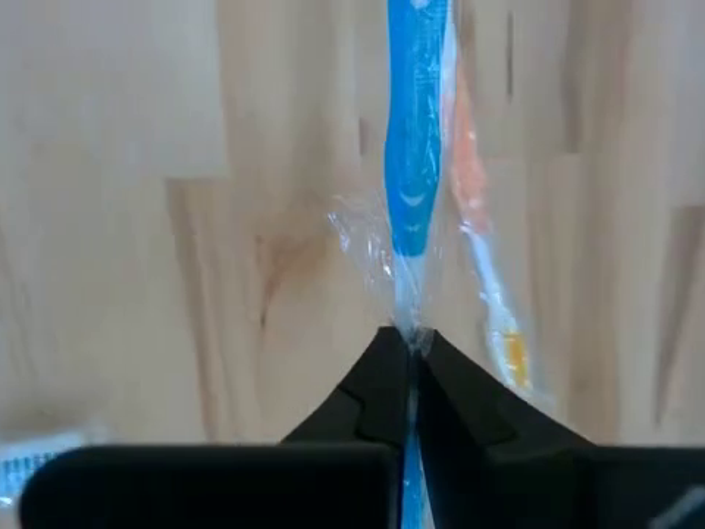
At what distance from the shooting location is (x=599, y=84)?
180mm

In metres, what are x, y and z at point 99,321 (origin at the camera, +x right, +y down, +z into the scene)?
(-0.082, 0.018, 0.157)

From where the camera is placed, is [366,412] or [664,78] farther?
[664,78]

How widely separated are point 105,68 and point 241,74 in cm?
4.0

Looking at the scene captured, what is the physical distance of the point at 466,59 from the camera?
0.546 ft

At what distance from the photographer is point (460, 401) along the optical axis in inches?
2.74

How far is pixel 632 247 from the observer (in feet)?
0.65

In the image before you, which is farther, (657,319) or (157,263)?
(657,319)

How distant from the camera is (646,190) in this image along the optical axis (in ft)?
0.64

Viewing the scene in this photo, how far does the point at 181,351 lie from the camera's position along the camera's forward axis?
0.16m

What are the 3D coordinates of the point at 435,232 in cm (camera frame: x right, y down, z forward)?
(3.1, -1.2, 17.6)

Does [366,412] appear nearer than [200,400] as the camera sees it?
Yes

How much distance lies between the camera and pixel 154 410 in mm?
166

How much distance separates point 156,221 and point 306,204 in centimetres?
4.9

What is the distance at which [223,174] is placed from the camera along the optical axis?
0.16 metres

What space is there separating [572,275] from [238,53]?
151 millimetres

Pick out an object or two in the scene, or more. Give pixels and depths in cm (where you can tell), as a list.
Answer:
- orange brush [482,252]: 18.2 cm
- blue brush [410,140]
